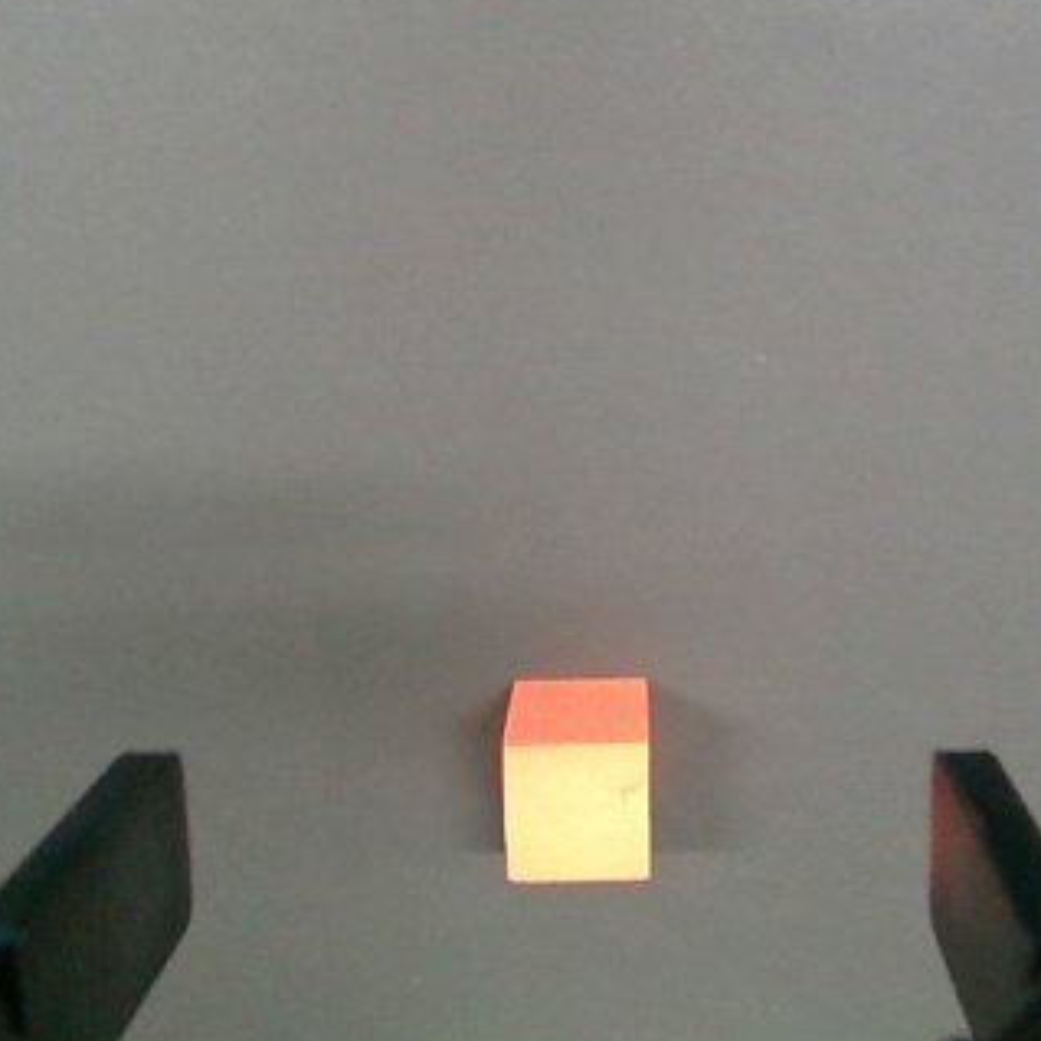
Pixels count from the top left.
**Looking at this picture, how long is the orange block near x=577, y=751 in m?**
about 0.084m

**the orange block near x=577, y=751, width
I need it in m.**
about 0.058m

